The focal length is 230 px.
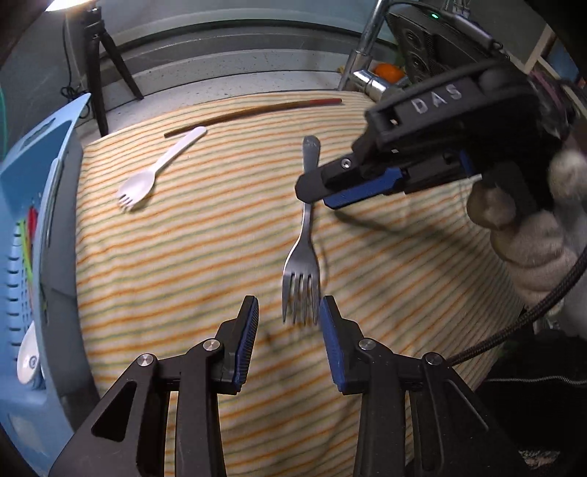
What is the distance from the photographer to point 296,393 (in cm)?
11.5

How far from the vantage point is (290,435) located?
10.1 cm

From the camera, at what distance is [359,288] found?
153 mm

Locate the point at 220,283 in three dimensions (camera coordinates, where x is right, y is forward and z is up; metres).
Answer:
(-0.044, 0.139, -0.025)

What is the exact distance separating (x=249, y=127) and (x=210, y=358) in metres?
0.208

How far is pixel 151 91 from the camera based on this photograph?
26.9cm

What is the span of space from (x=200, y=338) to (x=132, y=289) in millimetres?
58

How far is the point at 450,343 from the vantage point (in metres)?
0.139

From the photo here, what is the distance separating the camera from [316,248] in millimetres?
160

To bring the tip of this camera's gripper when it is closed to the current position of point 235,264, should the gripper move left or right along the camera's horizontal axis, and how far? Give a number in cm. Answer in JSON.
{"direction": "left", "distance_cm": 3.5}

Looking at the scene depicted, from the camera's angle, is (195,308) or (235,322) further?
(195,308)

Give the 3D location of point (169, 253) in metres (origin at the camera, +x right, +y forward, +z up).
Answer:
(-0.083, 0.141, -0.006)

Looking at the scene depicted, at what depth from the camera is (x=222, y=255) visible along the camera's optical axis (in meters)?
0.147

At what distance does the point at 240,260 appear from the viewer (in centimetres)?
14.8

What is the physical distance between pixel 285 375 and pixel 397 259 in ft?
0.395

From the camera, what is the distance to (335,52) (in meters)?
0.347

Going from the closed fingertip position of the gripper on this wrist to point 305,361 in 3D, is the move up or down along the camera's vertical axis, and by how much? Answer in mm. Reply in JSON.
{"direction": "down", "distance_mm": 38}

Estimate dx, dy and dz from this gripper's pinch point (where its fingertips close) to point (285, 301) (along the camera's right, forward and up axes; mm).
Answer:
(-2, 9, -2)

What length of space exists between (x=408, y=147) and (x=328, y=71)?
0.461 meters

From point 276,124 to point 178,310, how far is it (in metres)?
0.197

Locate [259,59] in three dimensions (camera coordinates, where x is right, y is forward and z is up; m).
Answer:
(-0.056, 0.313, 0.341)

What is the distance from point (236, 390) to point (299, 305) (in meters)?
0.080

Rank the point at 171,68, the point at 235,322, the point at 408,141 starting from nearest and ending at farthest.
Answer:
the point at 408,141
the point at 235,322
the point at 171,68

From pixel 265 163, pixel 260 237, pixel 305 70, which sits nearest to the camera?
pixel 260 237

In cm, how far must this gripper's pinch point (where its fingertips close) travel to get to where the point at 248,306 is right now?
3.1

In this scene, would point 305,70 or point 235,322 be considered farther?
point 305,70

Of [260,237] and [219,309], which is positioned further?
[260,237]
